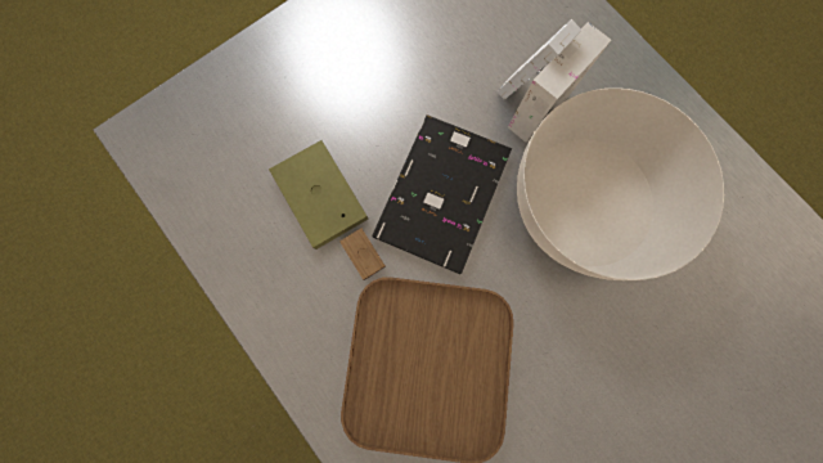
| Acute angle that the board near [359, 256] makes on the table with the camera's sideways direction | 57 deg |
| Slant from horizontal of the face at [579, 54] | 0 deg |
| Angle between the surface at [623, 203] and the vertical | 90 deg |
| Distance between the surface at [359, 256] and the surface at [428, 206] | 116 mm |
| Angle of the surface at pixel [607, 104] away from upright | 8 deg |
